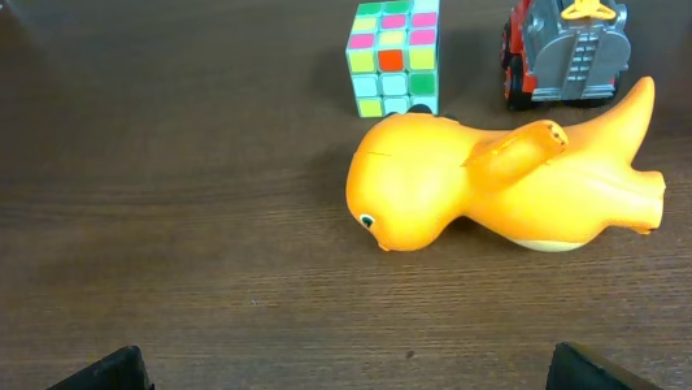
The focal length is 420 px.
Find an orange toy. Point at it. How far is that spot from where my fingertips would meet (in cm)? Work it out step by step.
Where the fingertips would meet: at (349, 367), depth ~ 9.5 cm
Orange toy: at (495, 185), depth ~ 18.3 cm
Forward = object depth - fingertip depth = 18.3 - 9.5 = 8.8 cm
Right of the fingertips ~ 6.2 cm
Down from the fingertips ~ -4.8 cm
Total distance = sqrt(forward**2 + right**2 + down**2) = sqrt(8.8**2 + 6.2**2 + (-4.8)**2) = 11.8 cm
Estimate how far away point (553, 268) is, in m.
0.215
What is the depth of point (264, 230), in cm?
26.3
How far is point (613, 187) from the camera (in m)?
0.174
